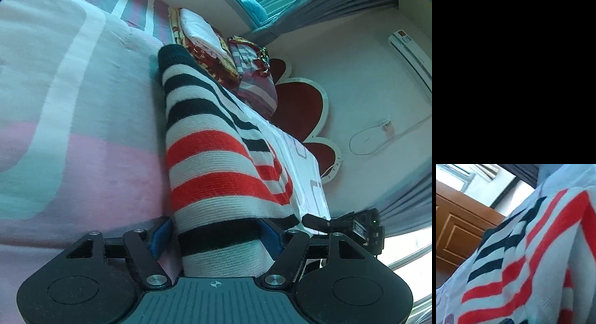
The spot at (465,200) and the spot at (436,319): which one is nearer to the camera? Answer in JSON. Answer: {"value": "spot at (436,319)"}
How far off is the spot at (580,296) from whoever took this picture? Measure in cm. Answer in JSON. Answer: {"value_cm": 14.9}
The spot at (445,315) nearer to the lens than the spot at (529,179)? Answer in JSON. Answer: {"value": true}
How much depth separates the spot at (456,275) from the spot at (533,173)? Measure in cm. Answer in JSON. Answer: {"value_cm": 119.0}
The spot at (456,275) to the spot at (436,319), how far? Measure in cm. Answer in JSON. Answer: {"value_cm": 19.6}
